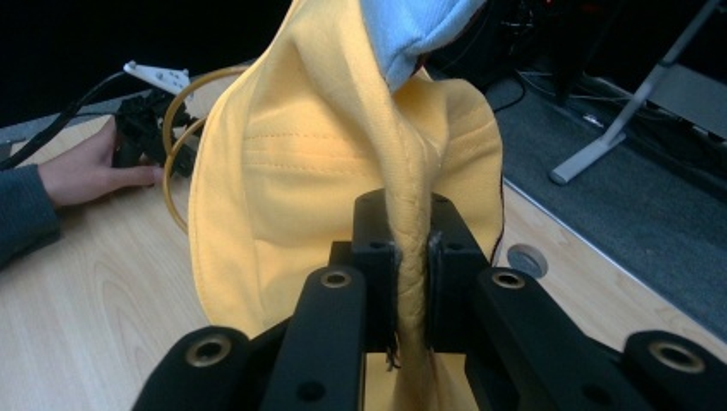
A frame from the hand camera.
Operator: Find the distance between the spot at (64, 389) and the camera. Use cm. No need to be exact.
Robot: 32 centimeters.
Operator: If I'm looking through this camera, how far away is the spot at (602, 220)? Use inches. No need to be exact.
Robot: 52 inches.
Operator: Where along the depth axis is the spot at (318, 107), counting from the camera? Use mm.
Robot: 129 millimeters.
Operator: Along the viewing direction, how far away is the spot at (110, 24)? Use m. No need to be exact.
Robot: 1.16 meters.
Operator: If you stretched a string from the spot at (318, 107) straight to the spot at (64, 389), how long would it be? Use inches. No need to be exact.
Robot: 15 inches.
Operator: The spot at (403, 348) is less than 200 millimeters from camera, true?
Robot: Yep.
